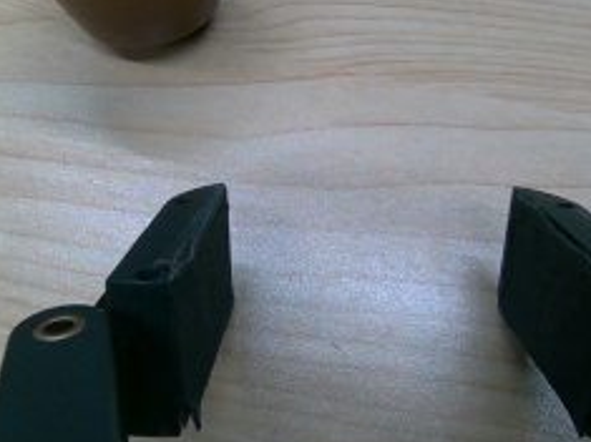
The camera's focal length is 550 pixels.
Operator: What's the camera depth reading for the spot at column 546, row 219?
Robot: Seen from the camera, the spot at column 546, row 219 lies at a depth of 0.079 m.
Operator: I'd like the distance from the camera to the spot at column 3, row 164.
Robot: The depth at the spot at column 3, row 164 is 0.126 m.
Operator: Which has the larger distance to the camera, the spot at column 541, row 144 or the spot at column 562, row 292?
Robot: Out of the spot at column 541, row 144 and the spot at column 562, row 292, the one further from the camera is the spot at column 541, row 144.
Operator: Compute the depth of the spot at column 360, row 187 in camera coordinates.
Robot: From where the picture was taken, the spot at column 360, row 187 is about 0.120 m away.
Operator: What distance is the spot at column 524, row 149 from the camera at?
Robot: Seen from the camera, the spot at column 524, row 149 lies at a depth of 0.123 m.
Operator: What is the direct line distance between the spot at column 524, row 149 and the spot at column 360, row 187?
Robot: In the real scene, the spot at column 524, row 149 and the spot at column 360, row 187 are separated by 0.039 m, point to point.
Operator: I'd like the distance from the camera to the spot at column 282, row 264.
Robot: The spot at column 282, row 264 sits 0.112 m from the camera.
